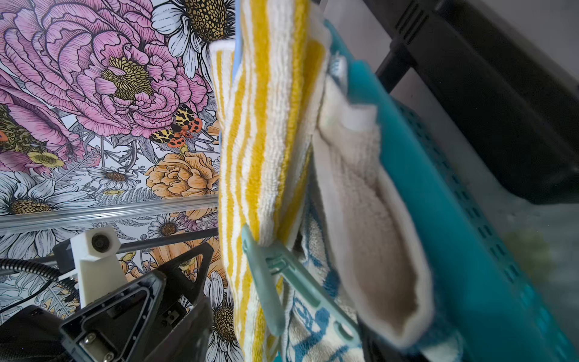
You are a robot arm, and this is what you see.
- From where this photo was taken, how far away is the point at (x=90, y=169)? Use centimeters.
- About 60.7 centimeters
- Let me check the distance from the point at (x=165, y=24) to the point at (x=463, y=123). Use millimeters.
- About 519 millimeters
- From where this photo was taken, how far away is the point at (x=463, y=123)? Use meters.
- About 0.108 meters
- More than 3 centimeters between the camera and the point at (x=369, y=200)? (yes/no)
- Yes
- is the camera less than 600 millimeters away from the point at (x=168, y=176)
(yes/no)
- No
